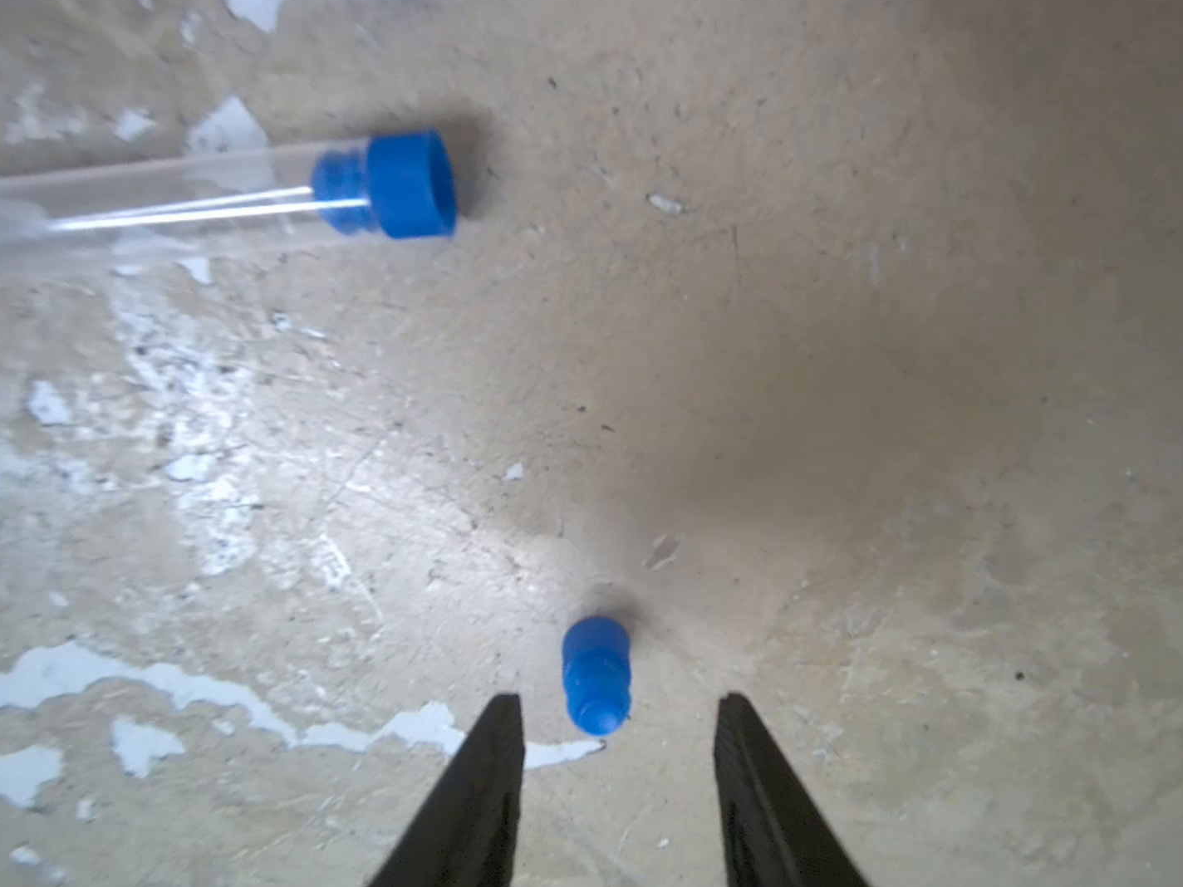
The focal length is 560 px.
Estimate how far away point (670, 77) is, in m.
0.102
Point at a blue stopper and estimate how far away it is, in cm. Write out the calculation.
Pixel: (596, 649)
Endpoints: (563, 677), (629, 675)
Size in the image = sqrt((629 - 563)^2 + (677 - 675)^2) = 66 px
True size ≈ 1.4 cm
Distance from the camera = focal length * true size / size in the image = 560 * 1.4 / 66 = 11.9 cm
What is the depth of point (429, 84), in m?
0.099
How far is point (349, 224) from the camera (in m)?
0.094
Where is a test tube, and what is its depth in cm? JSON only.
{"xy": [75, 220], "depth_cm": 9.9}
